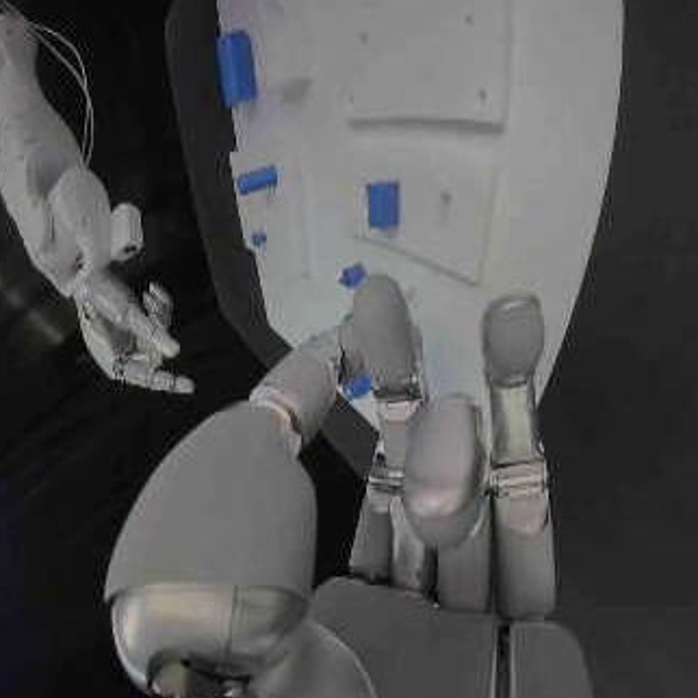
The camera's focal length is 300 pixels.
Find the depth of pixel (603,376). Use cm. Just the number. 12.5
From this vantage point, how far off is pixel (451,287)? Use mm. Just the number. 183
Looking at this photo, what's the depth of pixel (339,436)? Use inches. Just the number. 16.6
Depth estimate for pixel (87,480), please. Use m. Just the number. 0.724
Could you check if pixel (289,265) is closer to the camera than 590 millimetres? Yes.
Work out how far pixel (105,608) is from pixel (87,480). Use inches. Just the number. 16.2
